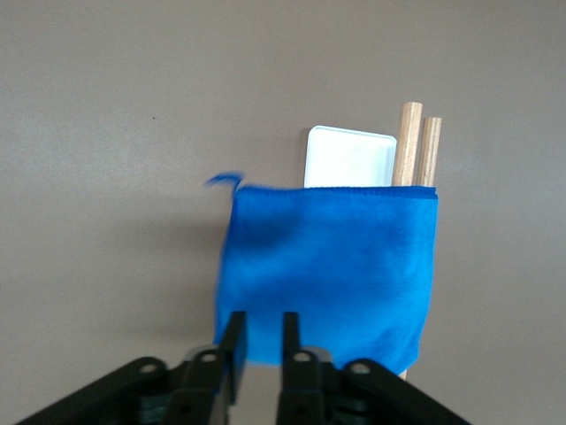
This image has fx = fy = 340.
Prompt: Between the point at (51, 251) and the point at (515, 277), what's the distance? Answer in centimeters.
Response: 55.3 centimeters

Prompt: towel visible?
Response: Yes

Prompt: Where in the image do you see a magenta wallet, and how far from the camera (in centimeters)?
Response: Can't see any magenta wallet

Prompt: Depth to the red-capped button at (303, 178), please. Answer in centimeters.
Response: Not found

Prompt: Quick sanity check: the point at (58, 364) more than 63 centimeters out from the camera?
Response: No

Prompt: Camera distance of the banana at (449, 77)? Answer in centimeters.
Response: Not in frame

